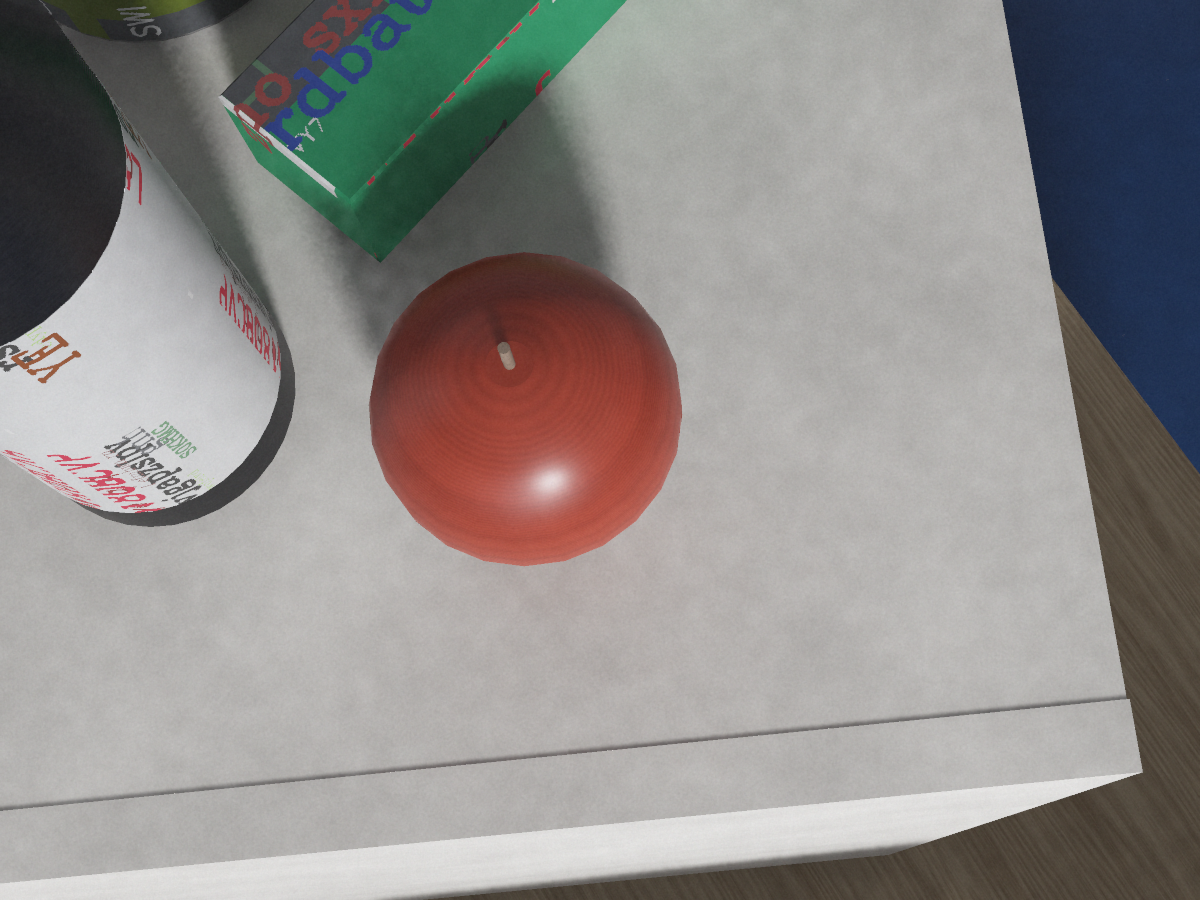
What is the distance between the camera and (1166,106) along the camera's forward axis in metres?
1.850

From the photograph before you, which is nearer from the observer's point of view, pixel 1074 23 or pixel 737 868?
pixel 737 868

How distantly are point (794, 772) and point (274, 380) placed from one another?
5.98 inches

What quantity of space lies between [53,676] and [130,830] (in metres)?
0.042

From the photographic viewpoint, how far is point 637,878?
0.899m

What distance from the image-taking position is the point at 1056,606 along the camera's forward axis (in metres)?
0.385

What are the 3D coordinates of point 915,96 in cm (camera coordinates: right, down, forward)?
(8.0, -9.0, 42.2)

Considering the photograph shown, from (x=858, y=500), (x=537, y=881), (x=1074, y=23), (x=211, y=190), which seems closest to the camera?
(x=858, y=500)

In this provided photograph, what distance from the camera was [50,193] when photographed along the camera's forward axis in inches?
10.52

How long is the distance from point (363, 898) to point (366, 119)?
1.614 ft

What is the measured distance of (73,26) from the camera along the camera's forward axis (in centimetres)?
43.6

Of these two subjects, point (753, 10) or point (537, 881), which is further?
point (537, 881)

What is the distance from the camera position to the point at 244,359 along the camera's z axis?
14.48 inches

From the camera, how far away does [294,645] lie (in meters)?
0.394

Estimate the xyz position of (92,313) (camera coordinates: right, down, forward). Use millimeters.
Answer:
(-91, -24, 296)

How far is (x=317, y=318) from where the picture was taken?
0.416 m

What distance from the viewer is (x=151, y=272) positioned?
30.9 cm

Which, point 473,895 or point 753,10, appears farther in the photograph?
point 473,895

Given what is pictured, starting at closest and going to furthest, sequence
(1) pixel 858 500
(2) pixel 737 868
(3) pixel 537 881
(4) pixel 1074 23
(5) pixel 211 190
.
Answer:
(1) pixel 858 500
(5) pixel 211 190
(3) pixel 537 881
(2) pixel 737 868
(4) pixel 1074 23

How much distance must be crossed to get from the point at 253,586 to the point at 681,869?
45.8cm

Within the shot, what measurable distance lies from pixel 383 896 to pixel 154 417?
49.0 centimetres

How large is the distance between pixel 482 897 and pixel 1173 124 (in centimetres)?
131.5

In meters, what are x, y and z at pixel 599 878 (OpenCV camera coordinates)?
(0.000, 0.214, 0.826)
